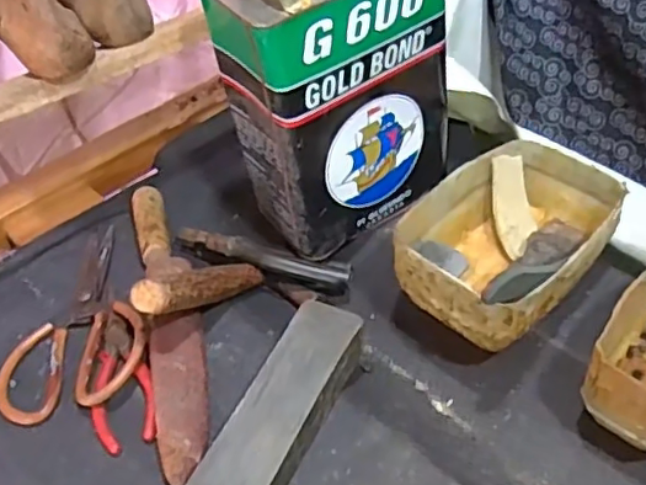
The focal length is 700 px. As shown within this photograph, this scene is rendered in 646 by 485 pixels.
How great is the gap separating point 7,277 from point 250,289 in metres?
0.21

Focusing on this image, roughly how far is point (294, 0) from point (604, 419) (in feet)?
1.14

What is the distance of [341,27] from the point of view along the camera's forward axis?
0.48 m

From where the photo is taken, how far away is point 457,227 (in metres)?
0.60

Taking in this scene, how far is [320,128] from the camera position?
529 mm

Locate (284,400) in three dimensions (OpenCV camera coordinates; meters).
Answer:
(-0.025, 0.107, 0.484)

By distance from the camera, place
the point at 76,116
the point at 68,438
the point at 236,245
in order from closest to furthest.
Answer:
the point at 68,438 < the point at 236,245 < the point at 76,116

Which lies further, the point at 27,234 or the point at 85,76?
the point at 27,234

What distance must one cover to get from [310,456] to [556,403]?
0.19 m

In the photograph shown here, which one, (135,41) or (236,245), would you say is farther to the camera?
(236,245)

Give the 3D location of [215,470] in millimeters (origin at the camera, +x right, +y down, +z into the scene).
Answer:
(-67, 143, 455)

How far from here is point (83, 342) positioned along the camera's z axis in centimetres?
57.0

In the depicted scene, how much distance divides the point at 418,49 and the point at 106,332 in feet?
1.08

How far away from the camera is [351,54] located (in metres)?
0.50

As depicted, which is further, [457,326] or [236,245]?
[236,245]

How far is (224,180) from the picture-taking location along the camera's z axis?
72.1cm

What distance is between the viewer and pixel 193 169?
2.339 ft

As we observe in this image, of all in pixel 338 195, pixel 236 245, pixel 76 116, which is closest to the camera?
pixel 338 195

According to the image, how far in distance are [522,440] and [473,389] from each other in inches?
2.15

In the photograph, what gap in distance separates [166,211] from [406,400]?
290 millimetres

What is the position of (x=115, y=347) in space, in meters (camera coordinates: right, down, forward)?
(-0.160, 0.081, 0.559)

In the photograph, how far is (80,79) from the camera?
1.803 ft

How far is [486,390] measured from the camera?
55.1 centimetres
